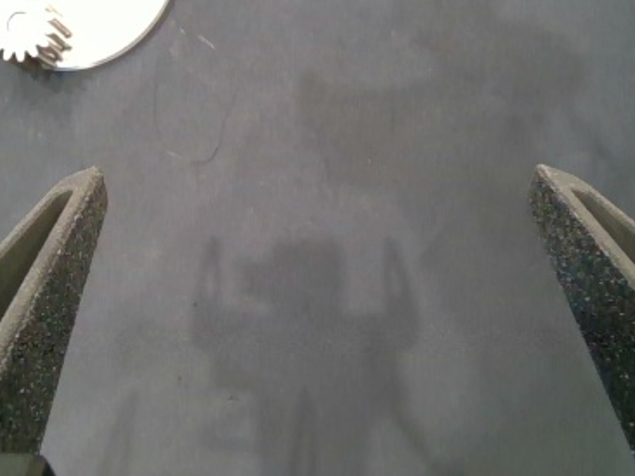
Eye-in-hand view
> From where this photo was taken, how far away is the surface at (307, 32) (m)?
0.329
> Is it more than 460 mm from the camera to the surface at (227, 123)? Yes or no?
no
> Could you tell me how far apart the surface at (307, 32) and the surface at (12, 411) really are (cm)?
29.4
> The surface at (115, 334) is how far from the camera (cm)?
32.9
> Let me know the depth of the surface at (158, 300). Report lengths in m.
0.330
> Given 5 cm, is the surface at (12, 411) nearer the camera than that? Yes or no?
no
